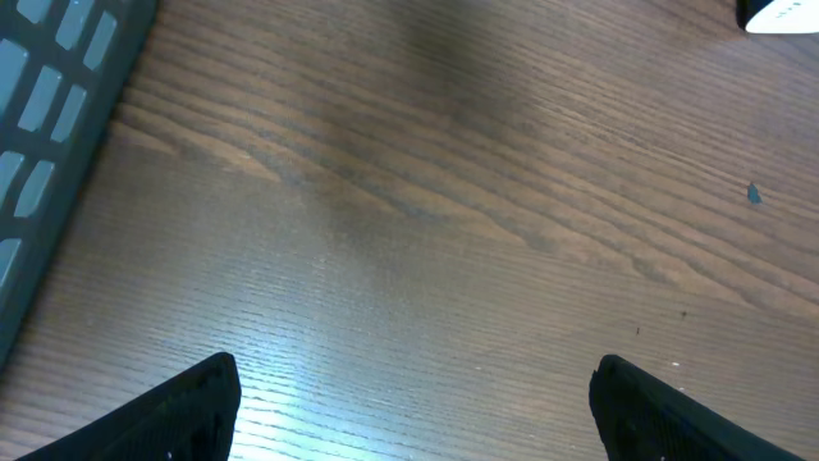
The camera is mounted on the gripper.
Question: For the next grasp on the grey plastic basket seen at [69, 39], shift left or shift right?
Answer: Left.

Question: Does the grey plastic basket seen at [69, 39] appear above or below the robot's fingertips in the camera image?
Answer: Above.

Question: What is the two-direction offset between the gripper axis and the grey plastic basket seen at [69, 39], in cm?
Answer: Left: 13.8 cm, up: 6.9 cm.

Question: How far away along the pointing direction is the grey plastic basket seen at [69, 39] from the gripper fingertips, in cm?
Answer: About 11.2 cm.

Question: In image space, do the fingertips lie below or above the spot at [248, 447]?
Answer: Above.

